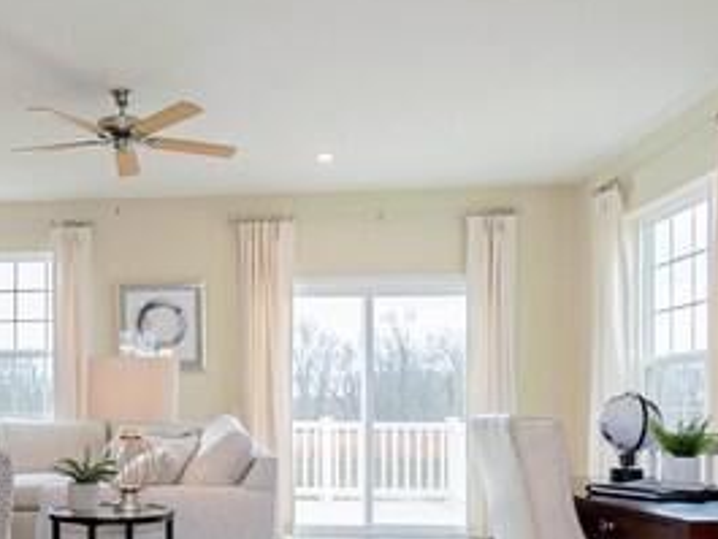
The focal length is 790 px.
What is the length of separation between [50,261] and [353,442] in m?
2.85

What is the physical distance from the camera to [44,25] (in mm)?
3378

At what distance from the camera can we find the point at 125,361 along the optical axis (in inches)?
122

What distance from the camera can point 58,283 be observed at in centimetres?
600

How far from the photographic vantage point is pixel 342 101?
452 centimetres

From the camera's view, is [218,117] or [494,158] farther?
[494,158]

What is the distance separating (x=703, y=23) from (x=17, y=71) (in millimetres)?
3080

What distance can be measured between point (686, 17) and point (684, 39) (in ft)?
0.77

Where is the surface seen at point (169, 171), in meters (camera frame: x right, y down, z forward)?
(-1.36, -0.68, 5.62)

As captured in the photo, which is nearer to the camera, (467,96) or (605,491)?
(605,491)

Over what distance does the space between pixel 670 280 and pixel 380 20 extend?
2.62 metres

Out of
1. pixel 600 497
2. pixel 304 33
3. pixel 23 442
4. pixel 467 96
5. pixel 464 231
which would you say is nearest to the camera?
pixel 600 497

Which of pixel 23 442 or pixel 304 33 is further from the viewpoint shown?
pixel 23 442

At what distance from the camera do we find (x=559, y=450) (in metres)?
2.23

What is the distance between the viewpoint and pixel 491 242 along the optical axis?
631cm

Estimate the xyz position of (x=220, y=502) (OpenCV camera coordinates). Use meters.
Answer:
(-0.60, 1.01, 3.30)

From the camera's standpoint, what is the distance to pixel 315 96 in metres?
4.42

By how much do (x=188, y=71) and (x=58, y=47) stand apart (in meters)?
0.65

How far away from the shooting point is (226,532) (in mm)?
3267

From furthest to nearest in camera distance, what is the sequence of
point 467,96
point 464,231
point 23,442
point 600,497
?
point 464,231 → point 23,442 → point 467,96 → point 600,497

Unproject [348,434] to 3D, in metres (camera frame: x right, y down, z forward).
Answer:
(-0.10, 1.30, 6.17)

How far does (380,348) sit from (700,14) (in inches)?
126

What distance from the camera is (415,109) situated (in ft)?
15.5
